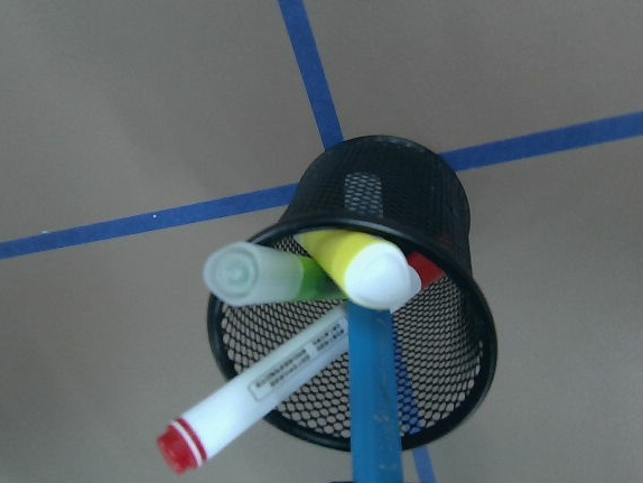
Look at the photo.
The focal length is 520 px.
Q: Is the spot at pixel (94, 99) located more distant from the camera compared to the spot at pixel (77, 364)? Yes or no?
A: no
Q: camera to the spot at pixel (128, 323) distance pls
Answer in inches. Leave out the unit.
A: 12.1
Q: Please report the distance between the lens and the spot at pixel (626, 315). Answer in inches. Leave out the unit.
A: 9.3
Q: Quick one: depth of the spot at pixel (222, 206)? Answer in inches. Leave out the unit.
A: 10.1
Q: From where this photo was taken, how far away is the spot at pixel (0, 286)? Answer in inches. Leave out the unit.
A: 12.4
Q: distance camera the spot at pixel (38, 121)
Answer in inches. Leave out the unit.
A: 10.1
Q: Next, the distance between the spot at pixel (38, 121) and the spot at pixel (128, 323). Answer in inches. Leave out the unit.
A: 4.8
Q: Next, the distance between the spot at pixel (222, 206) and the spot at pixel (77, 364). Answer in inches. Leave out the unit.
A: 6.3
